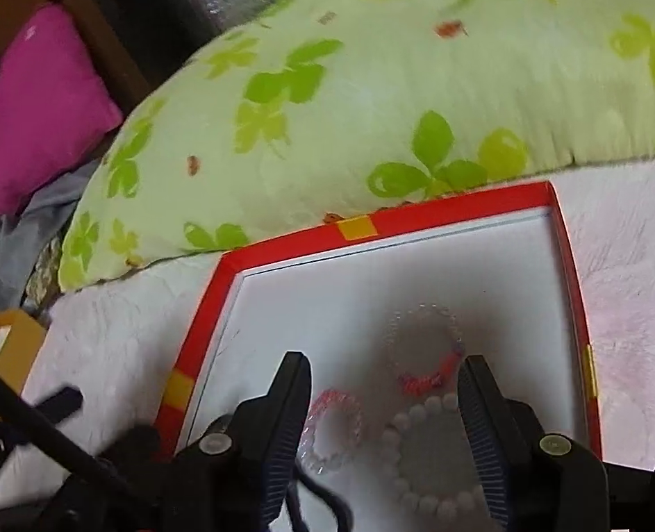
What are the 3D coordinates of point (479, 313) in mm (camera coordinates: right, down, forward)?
(86, 28, 231)

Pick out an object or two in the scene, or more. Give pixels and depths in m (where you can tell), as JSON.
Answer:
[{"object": "small pink bracelet", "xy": [331, 402]}, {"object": "tray", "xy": [574, 291], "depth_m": 0.193}, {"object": "black hair tie", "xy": [331, 520]}]

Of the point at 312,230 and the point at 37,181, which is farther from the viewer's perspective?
the point at 37,181

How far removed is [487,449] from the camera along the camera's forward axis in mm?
83

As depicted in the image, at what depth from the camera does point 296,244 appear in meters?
0.329

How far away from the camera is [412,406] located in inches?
8.45

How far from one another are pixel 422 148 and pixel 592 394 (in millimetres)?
197

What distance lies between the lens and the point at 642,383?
0.533 ft

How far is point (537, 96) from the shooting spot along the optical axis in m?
0.237

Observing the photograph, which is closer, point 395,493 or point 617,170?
point 395,493

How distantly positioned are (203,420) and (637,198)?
1.103 ft

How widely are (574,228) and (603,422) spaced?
12.9 centimetres

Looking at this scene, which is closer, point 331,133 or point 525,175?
point 525,175

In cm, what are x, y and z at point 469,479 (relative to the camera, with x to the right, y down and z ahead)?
(6.4, 10.1, 17.5)

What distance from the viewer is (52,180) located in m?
0.725

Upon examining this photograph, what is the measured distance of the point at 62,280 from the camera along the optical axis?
21.96 inches

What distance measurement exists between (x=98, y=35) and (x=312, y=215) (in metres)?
0.749

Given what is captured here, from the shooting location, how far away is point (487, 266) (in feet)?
0.809
